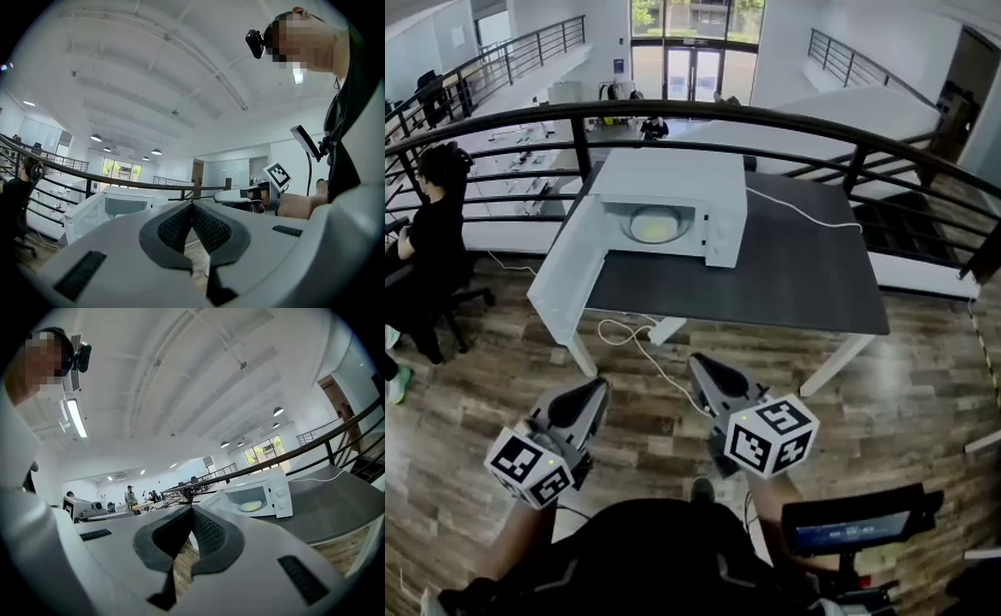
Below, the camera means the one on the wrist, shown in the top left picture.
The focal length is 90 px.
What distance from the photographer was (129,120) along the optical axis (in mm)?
3906

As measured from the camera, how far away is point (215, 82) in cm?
214.0

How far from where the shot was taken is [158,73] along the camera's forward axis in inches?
77.78

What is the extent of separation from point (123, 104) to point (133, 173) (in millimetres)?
4848

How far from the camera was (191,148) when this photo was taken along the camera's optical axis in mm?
4258

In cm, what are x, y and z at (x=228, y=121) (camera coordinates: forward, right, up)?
(311.3, 131.7, 117.8)

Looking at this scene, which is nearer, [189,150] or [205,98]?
[205,98]

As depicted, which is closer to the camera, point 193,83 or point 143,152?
point 193,83

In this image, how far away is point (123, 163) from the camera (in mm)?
5771

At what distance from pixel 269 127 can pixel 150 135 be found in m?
5.874

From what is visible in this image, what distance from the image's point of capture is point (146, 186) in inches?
51.21

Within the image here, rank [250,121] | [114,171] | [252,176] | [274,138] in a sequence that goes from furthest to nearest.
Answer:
[114,171]
[252,176]
[250,121]
[274,138]

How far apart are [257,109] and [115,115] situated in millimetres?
5948

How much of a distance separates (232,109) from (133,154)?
22.646 ft

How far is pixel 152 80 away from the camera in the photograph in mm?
2045

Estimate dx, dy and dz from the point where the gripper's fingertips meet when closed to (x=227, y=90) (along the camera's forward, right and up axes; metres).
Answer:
(1.973, 0.911, 1.766)

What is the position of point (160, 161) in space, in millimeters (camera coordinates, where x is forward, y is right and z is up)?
(6516, -2426, -574)

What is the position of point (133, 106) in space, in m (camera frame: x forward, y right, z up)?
(3.315, -2.589, 2.065)

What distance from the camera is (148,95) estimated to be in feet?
9.291

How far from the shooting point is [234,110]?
304.0 centimetres

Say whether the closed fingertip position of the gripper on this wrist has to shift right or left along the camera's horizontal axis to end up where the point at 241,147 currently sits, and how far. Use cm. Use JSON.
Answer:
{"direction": "right", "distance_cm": 146.6}

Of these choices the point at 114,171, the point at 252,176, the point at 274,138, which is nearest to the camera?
the point at 274,138

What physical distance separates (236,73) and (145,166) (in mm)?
7247

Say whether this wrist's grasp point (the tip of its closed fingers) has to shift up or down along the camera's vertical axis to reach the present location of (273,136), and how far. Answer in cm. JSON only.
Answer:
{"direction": "up", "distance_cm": 50.1}

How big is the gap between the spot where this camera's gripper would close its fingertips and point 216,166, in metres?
5.473

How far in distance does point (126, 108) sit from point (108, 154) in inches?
161.44
